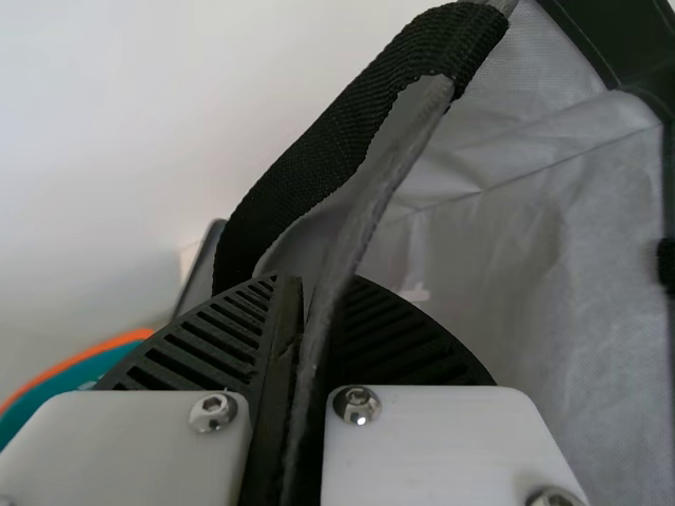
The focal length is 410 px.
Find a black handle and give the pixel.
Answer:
(338, 138)

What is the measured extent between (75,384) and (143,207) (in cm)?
25.7

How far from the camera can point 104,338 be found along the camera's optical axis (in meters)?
0.756

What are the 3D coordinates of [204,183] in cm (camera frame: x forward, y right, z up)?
(52.0, -16.9, 7.9)

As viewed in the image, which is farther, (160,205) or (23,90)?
(160,205)

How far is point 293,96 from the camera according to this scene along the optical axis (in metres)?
0.450

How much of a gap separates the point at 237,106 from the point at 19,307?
490 millimetres

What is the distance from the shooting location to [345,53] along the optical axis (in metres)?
0.422

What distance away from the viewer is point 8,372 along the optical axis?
63.8 centimetres

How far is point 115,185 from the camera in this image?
0.489m

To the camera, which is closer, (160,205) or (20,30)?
(20,30)

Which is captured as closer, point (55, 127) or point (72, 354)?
point (55, 127)

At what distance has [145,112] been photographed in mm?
423

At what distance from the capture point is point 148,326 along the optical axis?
754 millimetres

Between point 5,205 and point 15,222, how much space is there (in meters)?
0.032

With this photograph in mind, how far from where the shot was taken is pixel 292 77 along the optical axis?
0.431m

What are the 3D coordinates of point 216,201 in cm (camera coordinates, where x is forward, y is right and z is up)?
(55.0, -16.2, 6.0)

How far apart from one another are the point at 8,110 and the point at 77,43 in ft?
0.339
